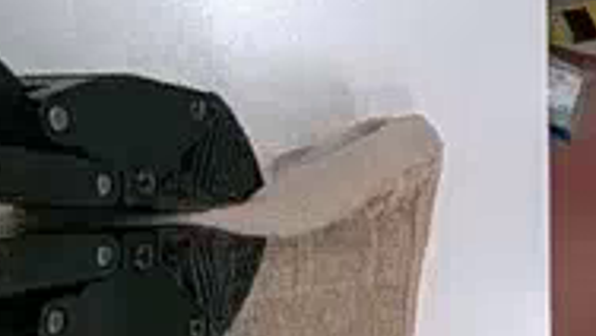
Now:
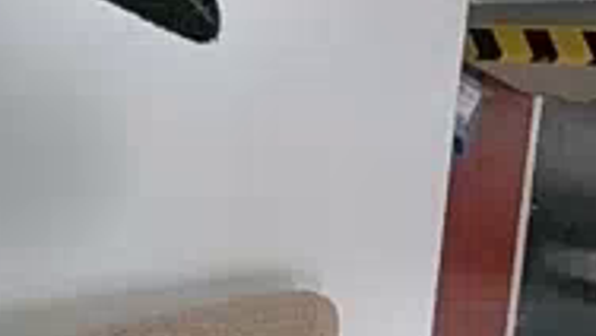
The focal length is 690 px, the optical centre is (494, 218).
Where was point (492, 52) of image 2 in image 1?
[589, 31]
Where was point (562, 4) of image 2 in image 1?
out of view
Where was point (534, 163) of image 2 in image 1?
out of view
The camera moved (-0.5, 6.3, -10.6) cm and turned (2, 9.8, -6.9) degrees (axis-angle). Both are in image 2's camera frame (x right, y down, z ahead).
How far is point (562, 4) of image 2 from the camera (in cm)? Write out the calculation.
Match in image 1: out of view, so can't triangulate
Estimated depth ≈ 204.6 cm
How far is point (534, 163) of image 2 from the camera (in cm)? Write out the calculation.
Match in image 1: out of view, so can't triangulate
Estimated depth ≈ 321.6 cm
